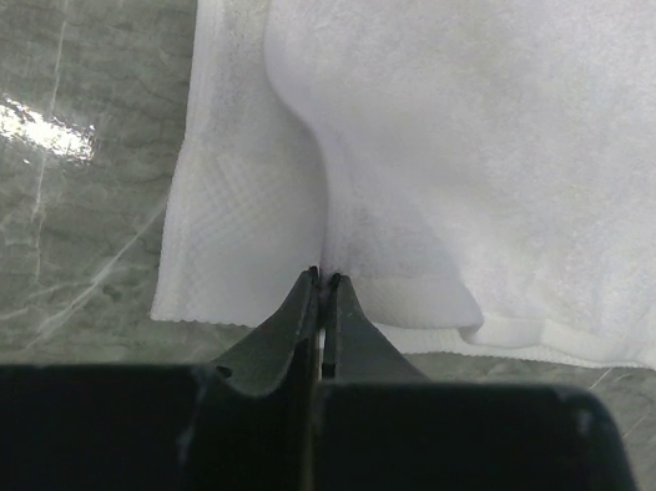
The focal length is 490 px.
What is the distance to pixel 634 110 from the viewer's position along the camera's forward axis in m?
0.218

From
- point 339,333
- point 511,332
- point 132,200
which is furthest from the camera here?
point 511,332

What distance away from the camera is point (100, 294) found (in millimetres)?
200

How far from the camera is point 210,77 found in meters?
0.174

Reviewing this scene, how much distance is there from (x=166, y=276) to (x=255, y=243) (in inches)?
1.49

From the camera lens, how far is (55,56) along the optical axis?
161 millimetres

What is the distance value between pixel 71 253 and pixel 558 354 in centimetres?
25.4

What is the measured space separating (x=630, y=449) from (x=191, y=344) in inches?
13.77

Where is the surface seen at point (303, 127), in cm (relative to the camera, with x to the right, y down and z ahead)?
(-0.9, -4.6, 18.8)

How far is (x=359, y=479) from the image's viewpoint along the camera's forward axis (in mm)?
30

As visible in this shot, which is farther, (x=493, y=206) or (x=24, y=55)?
(x=493, y=206)

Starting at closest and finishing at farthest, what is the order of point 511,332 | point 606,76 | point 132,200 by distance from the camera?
point 132,200 → point 606,76 → point 511,332

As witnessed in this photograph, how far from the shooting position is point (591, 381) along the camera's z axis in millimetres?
319

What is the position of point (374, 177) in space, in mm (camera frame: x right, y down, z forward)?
(19, -28, 200)

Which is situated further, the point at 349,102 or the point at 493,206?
the point at 493,206

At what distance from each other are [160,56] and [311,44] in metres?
0.053

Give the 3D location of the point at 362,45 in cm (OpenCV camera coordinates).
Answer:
(1.3, -7.5, 17.9)

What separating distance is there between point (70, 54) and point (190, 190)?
0.196ft

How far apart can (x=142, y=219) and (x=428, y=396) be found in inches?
7.03

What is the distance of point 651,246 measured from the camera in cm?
25.5

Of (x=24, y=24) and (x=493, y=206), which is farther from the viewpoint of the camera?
(x=493, y=206)

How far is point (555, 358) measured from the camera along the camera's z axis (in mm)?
279

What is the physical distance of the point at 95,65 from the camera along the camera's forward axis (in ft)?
0.542
